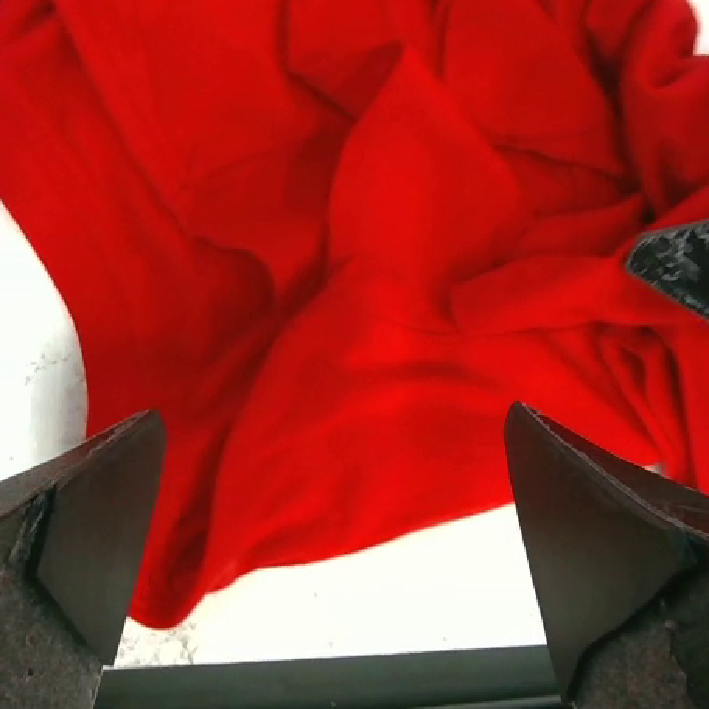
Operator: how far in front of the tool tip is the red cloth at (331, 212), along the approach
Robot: 8.8 centimeters.
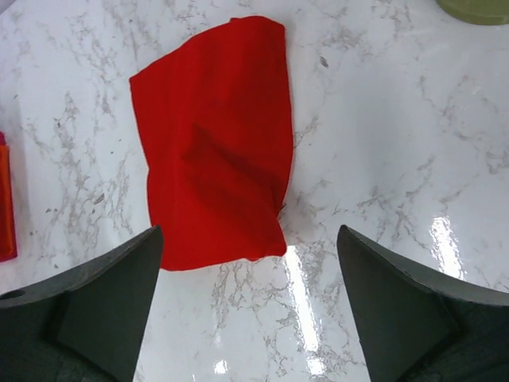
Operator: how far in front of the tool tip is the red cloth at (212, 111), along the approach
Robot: 16.8 centimeters.
